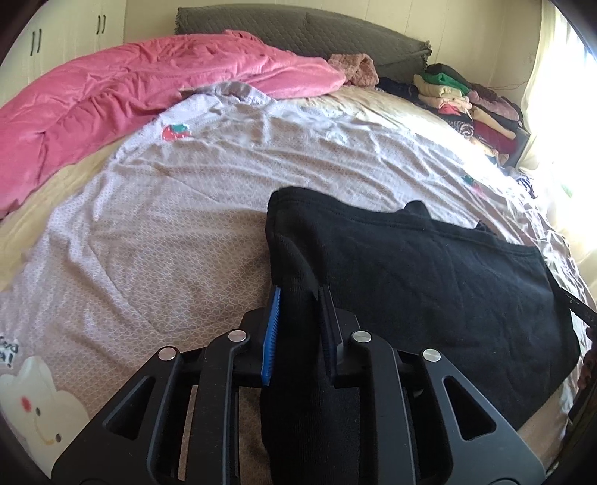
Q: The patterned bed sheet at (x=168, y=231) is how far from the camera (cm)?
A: ~16.9 centimeters
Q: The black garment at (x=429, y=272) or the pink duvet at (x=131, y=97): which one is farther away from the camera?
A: The pink duvet
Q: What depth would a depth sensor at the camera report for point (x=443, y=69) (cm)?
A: ~111.4 centimeters
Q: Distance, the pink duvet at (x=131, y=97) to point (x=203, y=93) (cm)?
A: ~18.3 centimeters
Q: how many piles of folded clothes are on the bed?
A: There is one pile of folded clothes.
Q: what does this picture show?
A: A black gripper is at a bed with a piece of black clothing laid out on a patterned sheet.
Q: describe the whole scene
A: It's a bedroom with a grey headboard, white cabinets at the upper left and bright light coming through a curtain on the right. A pink cover is bunched on the left side of the bed and folded clothes are stacked at the far right. In front, dark gripper jaws are at a black garment spread over a pale printed sheet.
